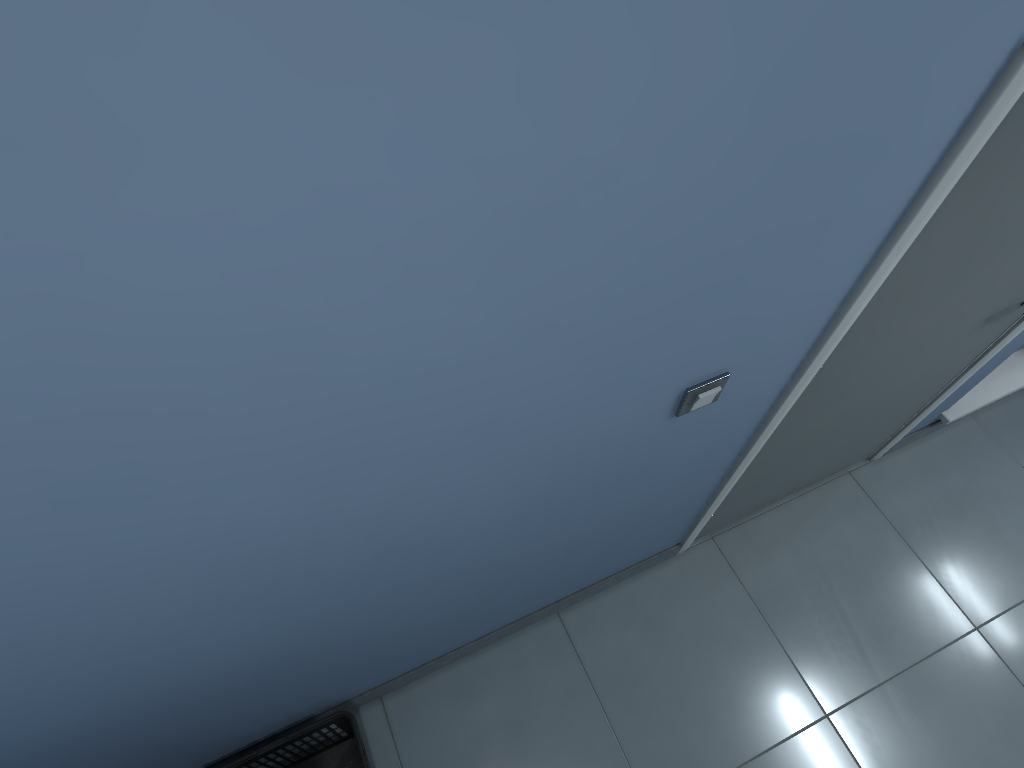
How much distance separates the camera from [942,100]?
2.251 feet

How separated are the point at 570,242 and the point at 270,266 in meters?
0.281

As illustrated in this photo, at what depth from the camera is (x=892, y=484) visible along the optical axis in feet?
7.401

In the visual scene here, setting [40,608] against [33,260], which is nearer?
[33,260]

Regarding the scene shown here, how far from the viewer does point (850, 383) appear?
4.669ft

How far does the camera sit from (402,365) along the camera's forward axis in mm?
649

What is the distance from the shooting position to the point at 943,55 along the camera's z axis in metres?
0.625

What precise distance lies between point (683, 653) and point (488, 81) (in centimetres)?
193.2

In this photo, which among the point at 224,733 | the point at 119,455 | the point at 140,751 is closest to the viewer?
the point at 119,455

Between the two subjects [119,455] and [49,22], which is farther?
[119,455]

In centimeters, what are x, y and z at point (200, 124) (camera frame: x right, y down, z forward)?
(-19.0, -15.8, 37.5)

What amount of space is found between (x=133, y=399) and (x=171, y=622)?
528 millimetres

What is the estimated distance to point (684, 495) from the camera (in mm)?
1578

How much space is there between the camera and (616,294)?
0.715 m

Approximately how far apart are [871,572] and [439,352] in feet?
6.678

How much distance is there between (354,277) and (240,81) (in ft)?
0.604

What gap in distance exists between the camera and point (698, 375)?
3.296ft

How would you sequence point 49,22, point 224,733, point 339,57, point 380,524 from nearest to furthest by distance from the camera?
point 49,22, point 339,57, point 380,524, point 224,733

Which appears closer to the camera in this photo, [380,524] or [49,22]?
[49,22]

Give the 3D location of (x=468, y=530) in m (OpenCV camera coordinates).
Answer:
(-0.079, 0.265, 1.117)

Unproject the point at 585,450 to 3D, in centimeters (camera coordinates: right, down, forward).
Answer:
(12.5, 11.4, 105.3)

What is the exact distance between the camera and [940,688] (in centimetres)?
188.9

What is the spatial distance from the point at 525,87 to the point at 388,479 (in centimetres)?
54.7
